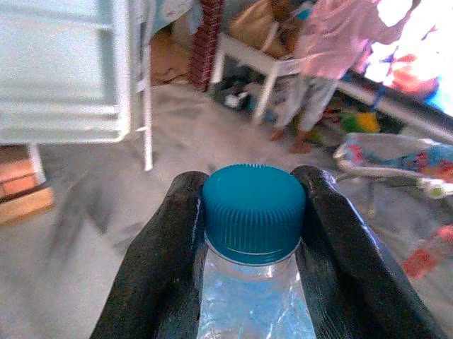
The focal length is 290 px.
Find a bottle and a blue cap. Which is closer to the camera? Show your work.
Bottle: at (245, 305), depth ≈ 10.5 cm
Blue cap: at (253, 201), depth ≈ 7.5 cm
Depths: 7.5 < 10.5
Answer: blue cap
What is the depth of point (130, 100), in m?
0.843
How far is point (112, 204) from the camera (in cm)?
102.6
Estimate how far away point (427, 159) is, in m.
1.276
